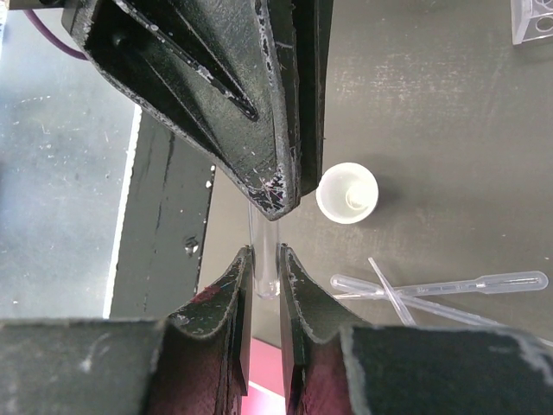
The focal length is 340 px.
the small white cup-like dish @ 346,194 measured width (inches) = 2
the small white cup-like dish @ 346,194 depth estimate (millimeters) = 272
